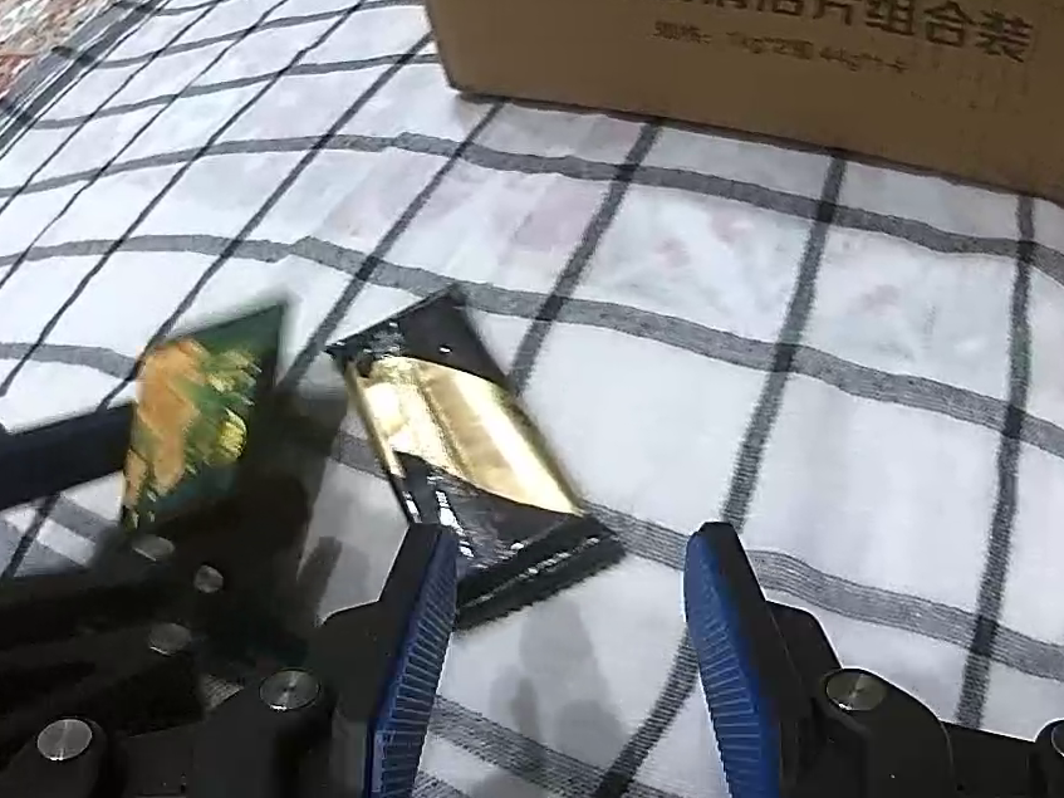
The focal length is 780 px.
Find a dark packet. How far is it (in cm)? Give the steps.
Position in the image: (464, 455)
Edges: (394, 492), (533, 423)
Span in the image = √((533 − 394)² + (492 − 423)²) = 155 px
Actual span ≈ 3.5 cm
Depth = focal length × actual span / span in the image = 780 × 3.5 / 155 = 17.6 cm
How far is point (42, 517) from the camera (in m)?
0.19
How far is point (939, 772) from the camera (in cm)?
6.3
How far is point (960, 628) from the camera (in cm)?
13.8
